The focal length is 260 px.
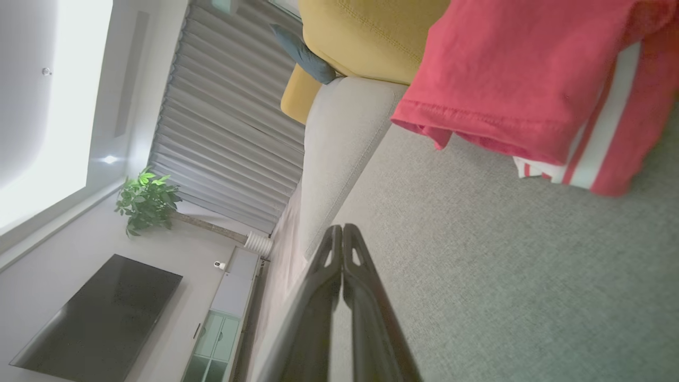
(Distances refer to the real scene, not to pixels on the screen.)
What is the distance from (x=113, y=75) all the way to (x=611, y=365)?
408.2 cm

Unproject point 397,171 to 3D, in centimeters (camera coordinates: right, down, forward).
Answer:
(7.0, -5.0, 32.0)

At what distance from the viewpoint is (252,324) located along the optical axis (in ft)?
8.93

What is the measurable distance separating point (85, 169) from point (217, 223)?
1.68 metres

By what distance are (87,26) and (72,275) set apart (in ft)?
7.74

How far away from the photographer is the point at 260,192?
4.17 metres

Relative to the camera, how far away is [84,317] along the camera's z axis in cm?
214.5

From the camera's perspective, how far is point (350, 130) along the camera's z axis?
0.73 metres

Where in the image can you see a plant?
(146, 202)

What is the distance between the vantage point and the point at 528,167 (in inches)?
6.30

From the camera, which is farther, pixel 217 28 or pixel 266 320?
pixel 217 28

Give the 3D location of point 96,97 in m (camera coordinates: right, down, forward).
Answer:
(-2.590, -1.221, 2.664)

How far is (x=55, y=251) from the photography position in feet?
8.37

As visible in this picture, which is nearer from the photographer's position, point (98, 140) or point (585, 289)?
point (585, 289)

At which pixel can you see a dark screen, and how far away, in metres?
(101, 313), 2.224 metres

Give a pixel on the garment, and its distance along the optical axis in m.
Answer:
(531, 90), 0.129 m

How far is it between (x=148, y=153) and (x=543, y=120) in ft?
15.21

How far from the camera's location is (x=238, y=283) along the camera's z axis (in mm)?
2860

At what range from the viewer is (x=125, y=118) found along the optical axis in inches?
131.45
